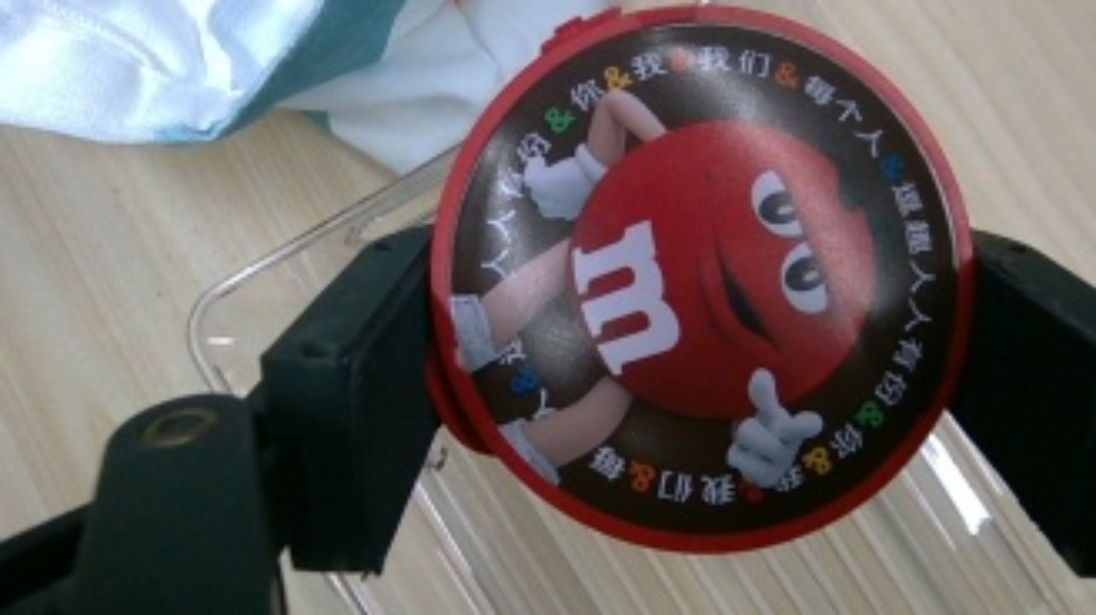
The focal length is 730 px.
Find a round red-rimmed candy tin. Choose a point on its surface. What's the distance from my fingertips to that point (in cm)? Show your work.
Where the fingertips would meet: at (681, 265), depth ~ 11.2 cm
Round red-rimmed candy tin: at (700, 235), depth ~ 7.4 cm
Forward = object depth - fingertip depth = 7.4 - 11.2 = -3.8 cm
Right of the fingertips ~ -0.1 cm
Down from the fingertips ~ -0.5 cm
Total distance = sqrt(forward**2 + right**2 + down**2) = sqrt((-3.8)**2 + (-0.1)**2 + (-0.5)**2) = 3.8 cm
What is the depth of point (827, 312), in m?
0.075
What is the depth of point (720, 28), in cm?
7.6
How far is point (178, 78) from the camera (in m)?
0.171
